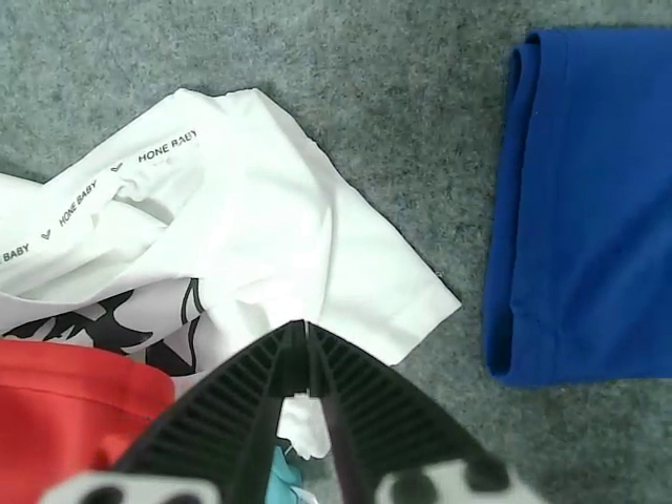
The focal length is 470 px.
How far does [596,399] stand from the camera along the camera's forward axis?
21.7cm

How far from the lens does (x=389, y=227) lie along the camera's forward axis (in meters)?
0.214

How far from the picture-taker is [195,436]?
8.8 cm

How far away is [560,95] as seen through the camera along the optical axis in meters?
0.199

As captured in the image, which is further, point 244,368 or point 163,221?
point 163,221

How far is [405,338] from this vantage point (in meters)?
0.217

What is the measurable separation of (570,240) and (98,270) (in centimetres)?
21.0

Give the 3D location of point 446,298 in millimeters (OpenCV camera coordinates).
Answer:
(50, 20, 215)

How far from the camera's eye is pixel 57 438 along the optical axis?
0.162 m

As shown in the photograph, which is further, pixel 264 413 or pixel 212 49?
pixel 212 49

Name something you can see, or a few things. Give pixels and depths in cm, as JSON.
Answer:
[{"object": "white printed shirt", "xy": [264, 210], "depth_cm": 20.5}]

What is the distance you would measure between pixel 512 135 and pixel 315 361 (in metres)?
0.143

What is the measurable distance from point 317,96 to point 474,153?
0.075 meters

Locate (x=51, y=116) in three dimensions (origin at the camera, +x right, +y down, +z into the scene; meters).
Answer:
(-0.133, -0.065, 0.223)

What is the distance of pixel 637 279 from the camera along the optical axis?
203 millimetres

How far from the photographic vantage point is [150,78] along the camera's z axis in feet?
0.714

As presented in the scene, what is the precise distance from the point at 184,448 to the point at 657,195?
208 mm

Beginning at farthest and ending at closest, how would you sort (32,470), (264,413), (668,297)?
1. (668,297)
2. (32,470)
3. (264,413)
